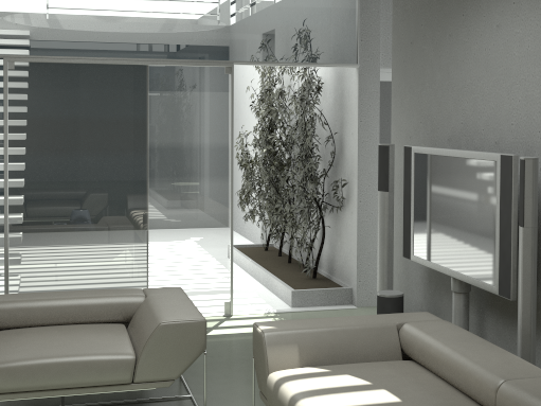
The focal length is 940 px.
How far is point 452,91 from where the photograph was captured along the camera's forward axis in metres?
6.15

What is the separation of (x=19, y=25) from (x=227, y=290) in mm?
2688

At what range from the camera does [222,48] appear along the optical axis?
7787mm

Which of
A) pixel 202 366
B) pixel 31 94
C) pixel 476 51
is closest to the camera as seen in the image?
pixel 476 51

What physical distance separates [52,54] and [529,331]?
454 centimetres

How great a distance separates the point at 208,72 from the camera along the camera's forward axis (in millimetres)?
7738

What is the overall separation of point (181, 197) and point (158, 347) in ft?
9.24

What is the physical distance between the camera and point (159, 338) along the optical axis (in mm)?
5081

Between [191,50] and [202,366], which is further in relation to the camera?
[191,50]

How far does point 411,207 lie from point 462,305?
2.90ft

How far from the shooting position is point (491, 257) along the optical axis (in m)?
5.15

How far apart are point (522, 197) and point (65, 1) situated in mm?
4378

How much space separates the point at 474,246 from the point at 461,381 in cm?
133

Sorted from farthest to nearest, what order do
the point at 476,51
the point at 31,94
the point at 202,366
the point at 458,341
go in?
1. the point at 31,94
2. the point at 202,366
3. the point at 476,51
4. the point at 458,341

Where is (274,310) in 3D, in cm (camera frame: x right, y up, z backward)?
(4, -91, -813)

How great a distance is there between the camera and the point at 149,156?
7.70m

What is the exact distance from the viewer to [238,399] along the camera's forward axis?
5.63 meters

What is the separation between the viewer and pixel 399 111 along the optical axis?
280 inches

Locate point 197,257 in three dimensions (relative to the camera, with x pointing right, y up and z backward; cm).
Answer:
(-60, -44, -786)

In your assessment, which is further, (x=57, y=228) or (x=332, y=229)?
(x=332, y=229)

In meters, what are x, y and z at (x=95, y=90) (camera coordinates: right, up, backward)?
(-1.38, 0.89, -7.55)

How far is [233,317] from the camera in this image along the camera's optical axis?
25.9ft

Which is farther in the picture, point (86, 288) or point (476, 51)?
point (86, 288)
